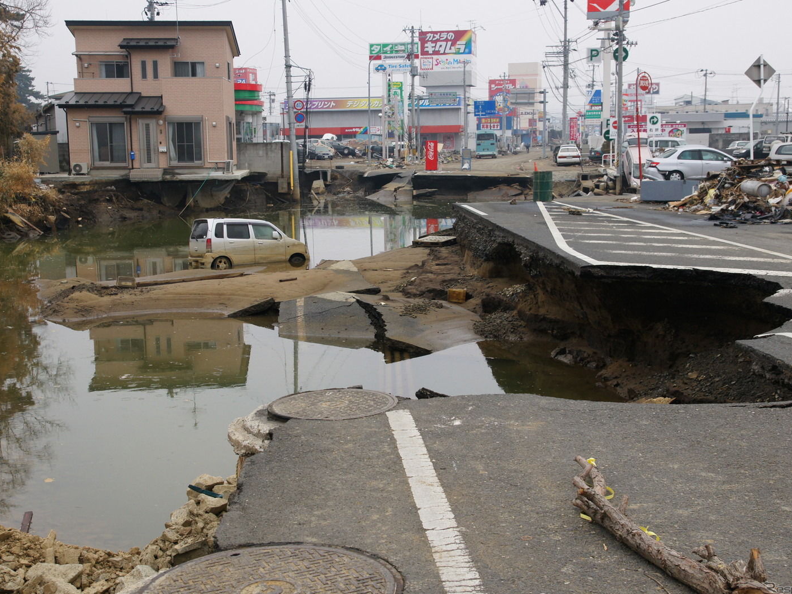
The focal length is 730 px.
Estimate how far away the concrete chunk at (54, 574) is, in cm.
465.2
